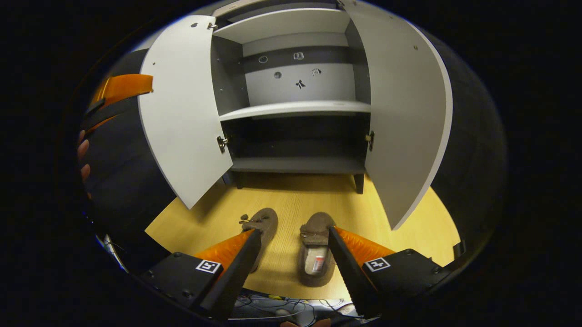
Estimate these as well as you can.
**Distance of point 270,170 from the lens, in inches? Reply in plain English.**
Measured from the camera, point 270,170 is 17.9 in away.

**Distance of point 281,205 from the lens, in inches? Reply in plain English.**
Measured from the camera, point 281,205 is 18.2 in away.

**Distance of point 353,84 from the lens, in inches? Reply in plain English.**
Measured from the camera, point 353,84 is 19.7 in away.

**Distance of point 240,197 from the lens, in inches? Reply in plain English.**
Measured from the camera, point 240,197 is 20.1 in away.

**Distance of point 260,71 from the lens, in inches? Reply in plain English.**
Measured from the camera, point 260,71 is 20.9 in away.

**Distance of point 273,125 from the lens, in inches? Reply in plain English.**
Measured from the camera, point 273,125 is 26.5 in away.

